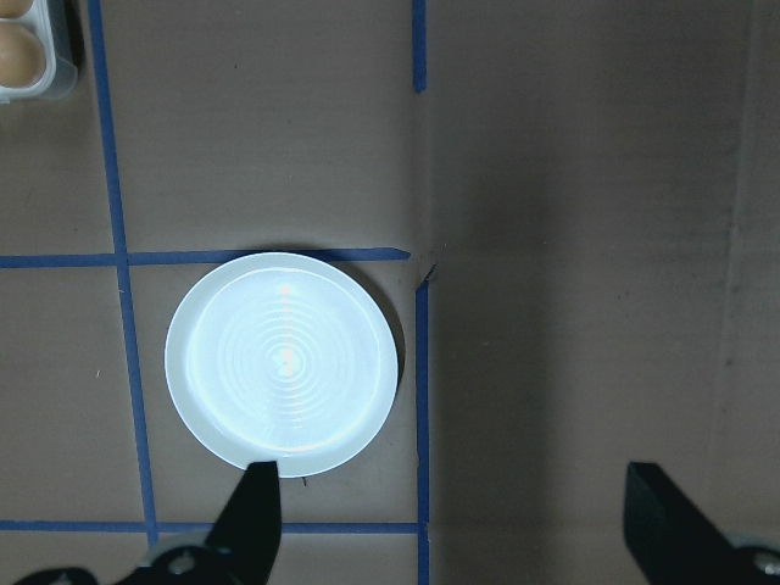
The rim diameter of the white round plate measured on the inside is 0.169 meters.
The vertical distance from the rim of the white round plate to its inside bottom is 0.010 meters.
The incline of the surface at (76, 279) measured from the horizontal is 0°.
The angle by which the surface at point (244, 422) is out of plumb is 87°.
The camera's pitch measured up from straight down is 11°.
